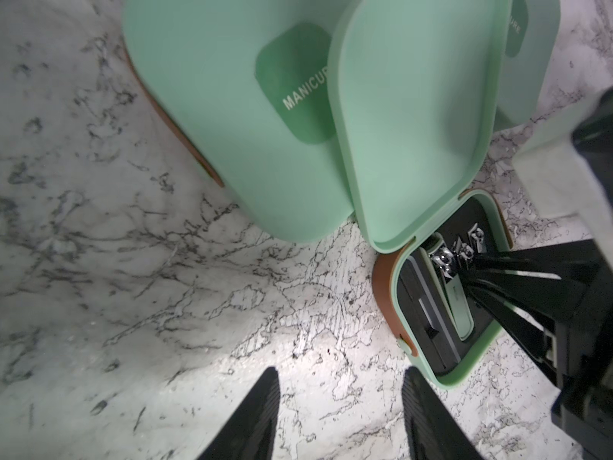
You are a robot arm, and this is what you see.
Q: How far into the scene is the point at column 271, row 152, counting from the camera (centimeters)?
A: 10 cm from the camera.
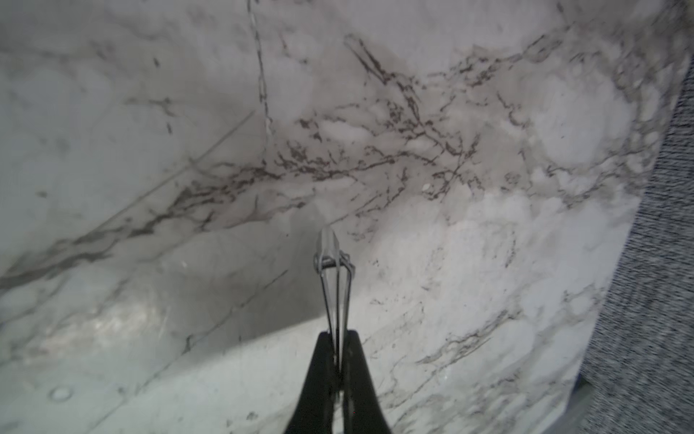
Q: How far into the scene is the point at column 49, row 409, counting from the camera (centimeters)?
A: 7 cm from the camera.
